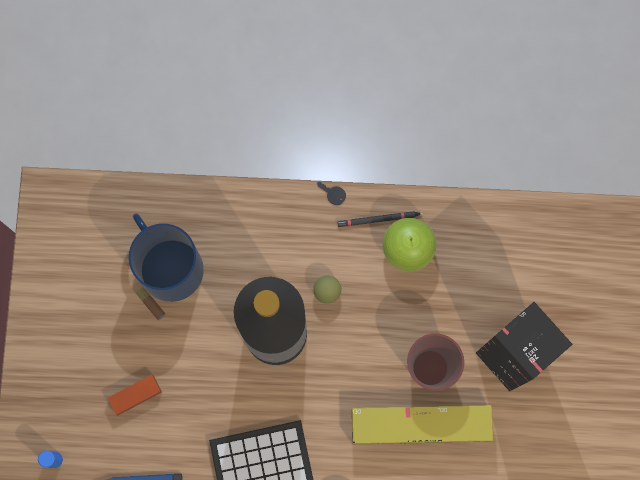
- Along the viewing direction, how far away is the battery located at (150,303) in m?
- About 1.80 m
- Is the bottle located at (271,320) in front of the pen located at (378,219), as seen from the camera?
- Yes
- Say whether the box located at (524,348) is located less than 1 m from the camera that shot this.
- No
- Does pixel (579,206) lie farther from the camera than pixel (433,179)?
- No
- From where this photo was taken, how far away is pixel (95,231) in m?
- About 1.83 m
